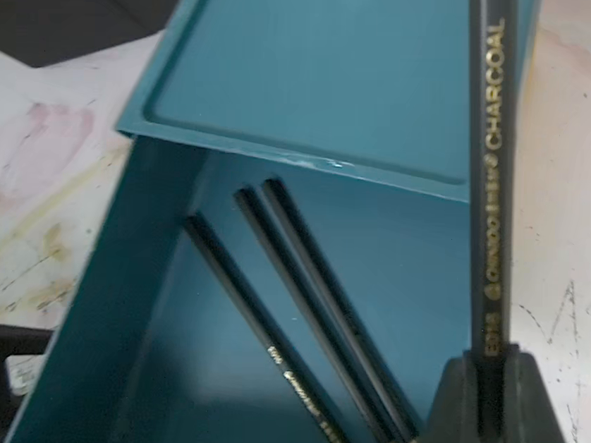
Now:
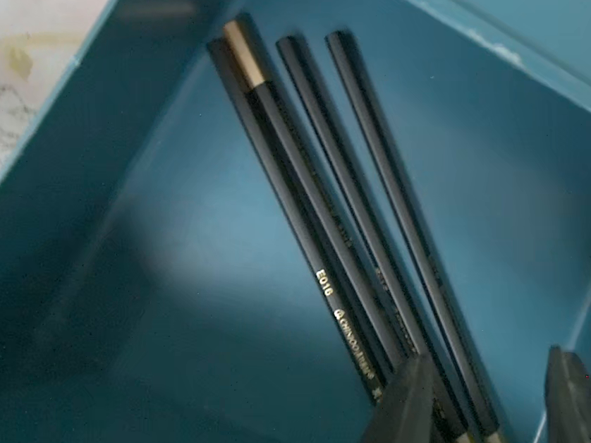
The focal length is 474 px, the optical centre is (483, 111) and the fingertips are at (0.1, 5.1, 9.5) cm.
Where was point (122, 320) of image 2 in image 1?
[159, 418]
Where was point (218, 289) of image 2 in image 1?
[216, 383]
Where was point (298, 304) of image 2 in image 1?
[271, 382]
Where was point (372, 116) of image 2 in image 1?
[293, 236]
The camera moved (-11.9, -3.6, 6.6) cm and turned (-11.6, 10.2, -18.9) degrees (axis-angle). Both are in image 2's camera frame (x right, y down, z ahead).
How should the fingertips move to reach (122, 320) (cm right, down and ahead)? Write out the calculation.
In image 1: (159, 418)
Lens distortion: small
Without the rotation = (159, 418) rotated by (11.6, -10.2, 18.9) degrees = (-23, 196)
Shift in x = -23 - 122 = -145 px
Pixels from centre = -23 - 483 = -506 px
Depth = (focal length * move right - pixels from centre * move ahead) / shift = (474 * (-11.9) - (-506) * 6.6) / (-145) = (-5640.6 - (-3339.6)) / (-145) = -2301 / (-145) = 15.9 cm
Right of the camera: about -12.1 cm
Down from the camera: about 6.6 cm
From the fingertips = (right, down, depth) - fingertips = (-12.1, 6.6, 15.9) - (0.1, 5.1, 9.5) = (-12.2, 1.5, 6.4) cm
Is that point where the fingertips would close? no
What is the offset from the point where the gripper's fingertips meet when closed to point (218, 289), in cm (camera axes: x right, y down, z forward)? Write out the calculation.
In image 1: (216, 383)
Lens distortion: small
Without the rotation = (216, 383) rotated by (11.6, -10.2, 18.9) degrees = (52, 179)
Shift in x = 52 - 218 = -166 px
Pixels from centre = 52 - 483 = -431 px
Depth = (focal length * move right - pixels from centre * move ahead) / shift = (474 * (-11.9) - (-431) * 6.6) / (-166) = (-5640.6 - (-2844.6)) / (-166) = -2796 / (-166) = 16.8 cm
Right of the camera: about -9.4 cm
Down from the camera: about 5.9 cm
From the fingertips = (right, down, depth) - fingertips = (-9.4, 5.9, 16.8) - (0.1, 5.1, 9.5) = (-9.5, 0.8, 7.3) cm
Is that point where the fingertips would close? no
